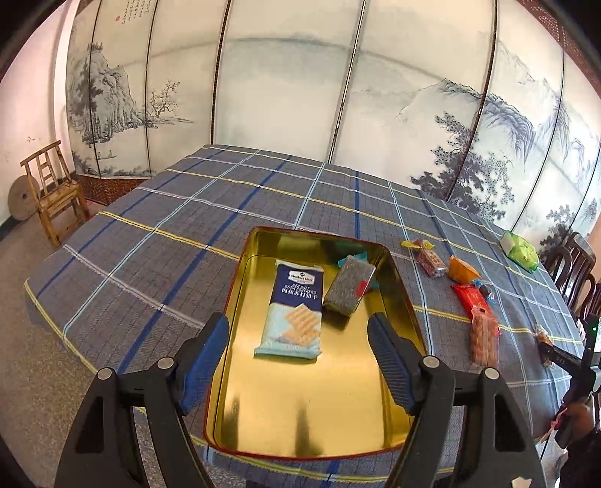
### Distance of the spot at pixel (445, 236) from the lens?
(A) 86.9 centimetres
(B) 44.5 centimetres
B

### distance camera the blue cracker packet seen at (295, 309)
(A) 77.8 centimetres
(B) 143.7 centimetres
(C) 22.8 centimetres
(D) 42.1 centimetres
C

### How far does the plaid tablecloth seen at (150, 240) sit from the blue cracker packet seen at (295, 309)?
(A) 62.0 centimetres
(B) 38.4 centimetres
(C) 23.7 centimetres
(D) 100.2 centimetres
C

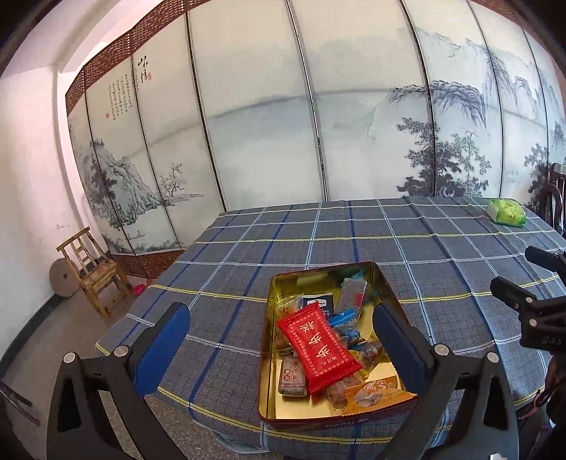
### Distance of the red snack pack seen at (318, 349) from the lens?
(A) 14.6 centimetres
(B) 33.4 centimetres
(C) 22.1 centimetres
C

### distance camera the red tin box seen at (268, 354)
(A) 24.6 centimetres
(B) 11.9 centimetres
(C) 2.8 centimetres
(D) 5.7 centimetres
A

### How far does the red snack pack seen at (318, 349) sit from the red tin box seen at (268, 354)?
(A) 4.2 centimetres
(B) 6.7 centimetres
B

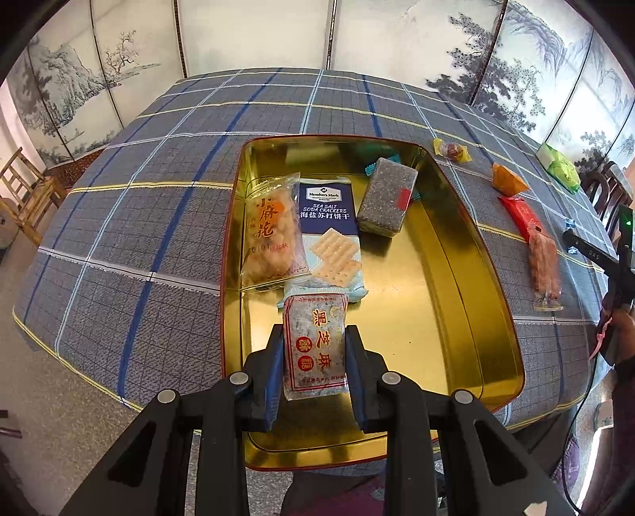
### Distance of the sesame packet seen at (315, 349) from the lens?
(A) 11.6 centimetres
(B) 31.0 centimetres
(C) 19.0 centimetres
(D) 7.1 centimetres
A

### distance camera the gold tin seen at (456, 278)
(A) 84.5 centimetres
(B) 39.5 centimetres
(C) 18.5 centimetres
(D) 8.7 centimetres
C

### How far does the sesame packet seen at (315, 349) sit from the gold tin seen at (456, 278)?
(A) 7.4 centimetres
(B) 14.3 centimetres
B

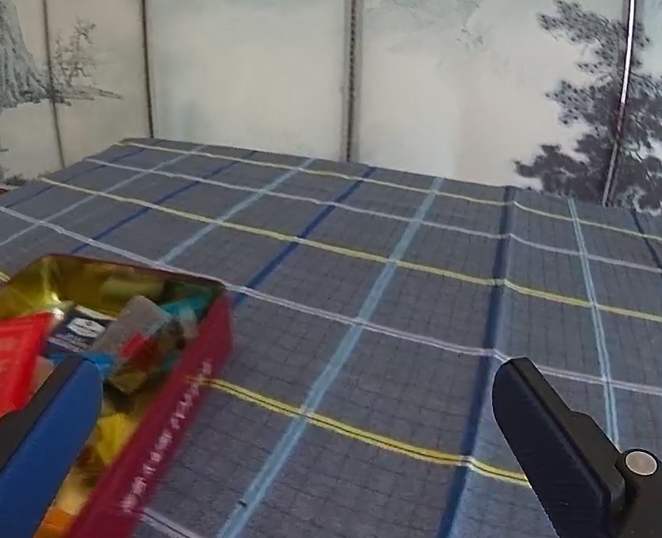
### Distance of the blue plaid cloth seen at (449, 317) from the lens?
(A) 39.1 centimetres
(B) 56.8 centimetres
A

### distance camera the spot at pixel (608, 97)
(A) 260.8 centimetres
(B) 165.5 centimetres
(C) 105.0 centimetres
(D) 66.6 centimetres
D

### How far does the spot at pixel (36, 47) sit from the blue plaid cloth seen at (449, 317)?
(A) 71.4 centimetres
(B) 142.6 centimetres
(C) 35.8 centimetres
(D) 284.7 centimetres
B

